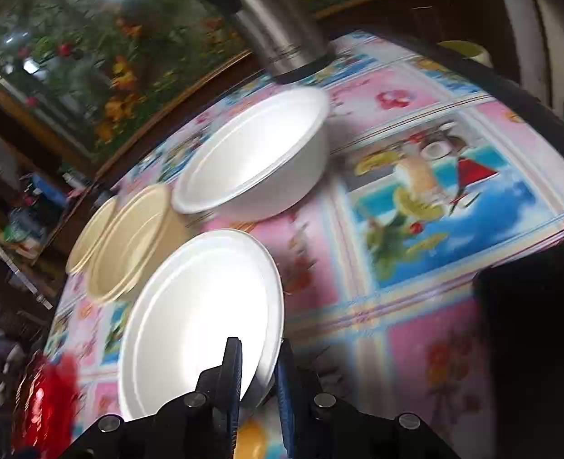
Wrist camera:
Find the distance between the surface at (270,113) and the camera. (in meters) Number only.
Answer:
0.267
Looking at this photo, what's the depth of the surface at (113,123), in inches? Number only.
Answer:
47.2
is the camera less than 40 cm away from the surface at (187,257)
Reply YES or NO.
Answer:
YES
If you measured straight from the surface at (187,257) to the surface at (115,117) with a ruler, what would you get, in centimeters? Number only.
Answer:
140.7
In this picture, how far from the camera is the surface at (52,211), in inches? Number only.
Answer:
54.8
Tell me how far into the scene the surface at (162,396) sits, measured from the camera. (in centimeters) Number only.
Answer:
14.0
